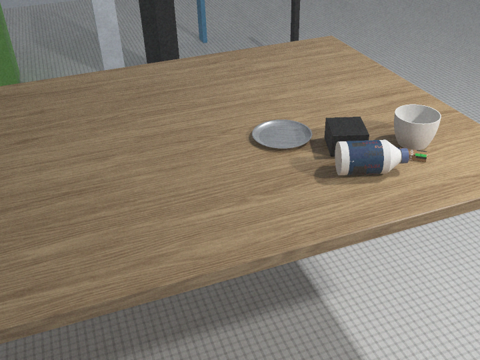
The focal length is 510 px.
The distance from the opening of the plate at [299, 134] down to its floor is 0.7 centimetres.
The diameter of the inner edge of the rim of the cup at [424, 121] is 9.1 centimetres.
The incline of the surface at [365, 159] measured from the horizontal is 66°.
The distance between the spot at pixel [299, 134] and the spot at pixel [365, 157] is 22.1 centimetres.
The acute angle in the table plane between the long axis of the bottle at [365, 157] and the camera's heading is 89°.
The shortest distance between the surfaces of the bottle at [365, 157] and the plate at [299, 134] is 9.1 centimetres.
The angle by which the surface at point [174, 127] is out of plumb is 90°.
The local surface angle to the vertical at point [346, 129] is 90°.
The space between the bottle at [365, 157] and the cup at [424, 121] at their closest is 6.2 centimetres.
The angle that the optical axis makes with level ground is 34°.
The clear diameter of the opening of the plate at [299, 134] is 13.0 centimetres.
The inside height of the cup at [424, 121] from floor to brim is 6.4 centimetres.
